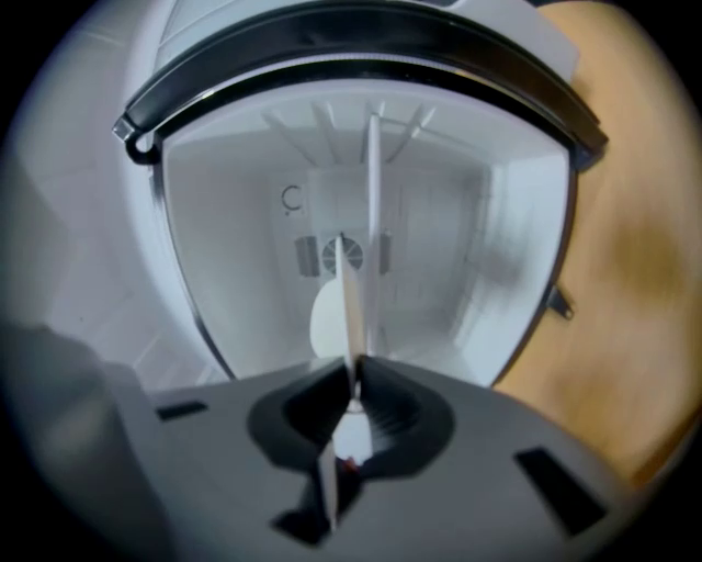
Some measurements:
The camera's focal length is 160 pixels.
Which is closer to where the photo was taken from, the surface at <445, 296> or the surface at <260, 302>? The surface at <260, 302>.
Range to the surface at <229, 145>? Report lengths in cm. About 11.1 cm.
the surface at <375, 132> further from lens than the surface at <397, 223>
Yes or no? No.
